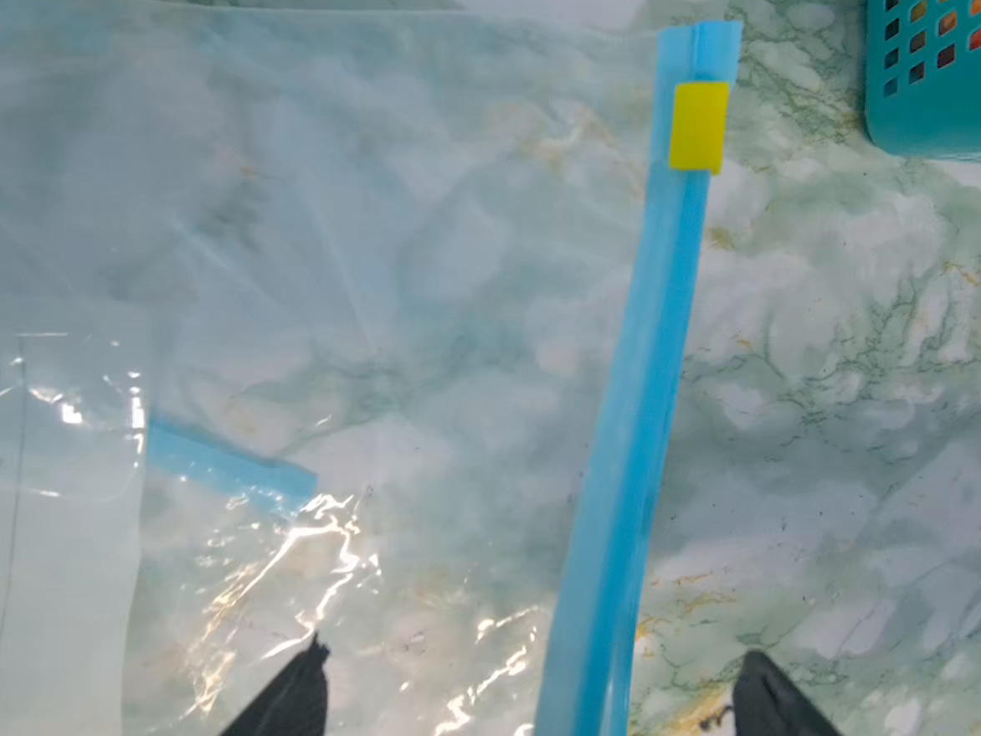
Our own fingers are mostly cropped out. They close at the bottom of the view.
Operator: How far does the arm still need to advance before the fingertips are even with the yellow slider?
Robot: 5.1 centimeters
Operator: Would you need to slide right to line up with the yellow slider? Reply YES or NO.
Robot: YES
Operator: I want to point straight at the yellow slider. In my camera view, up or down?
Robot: Up
